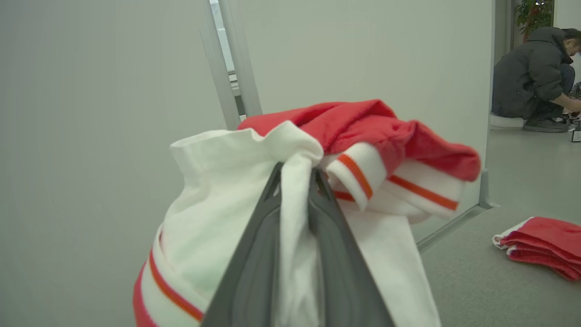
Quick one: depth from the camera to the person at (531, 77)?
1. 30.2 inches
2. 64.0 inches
2

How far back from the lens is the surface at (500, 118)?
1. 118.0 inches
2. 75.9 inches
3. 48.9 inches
2

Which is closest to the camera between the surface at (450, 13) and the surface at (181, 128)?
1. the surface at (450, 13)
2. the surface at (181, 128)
2

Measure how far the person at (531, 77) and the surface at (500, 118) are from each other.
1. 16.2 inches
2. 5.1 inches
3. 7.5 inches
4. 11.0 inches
1

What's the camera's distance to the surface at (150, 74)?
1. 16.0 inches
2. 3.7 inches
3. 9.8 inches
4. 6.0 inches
1

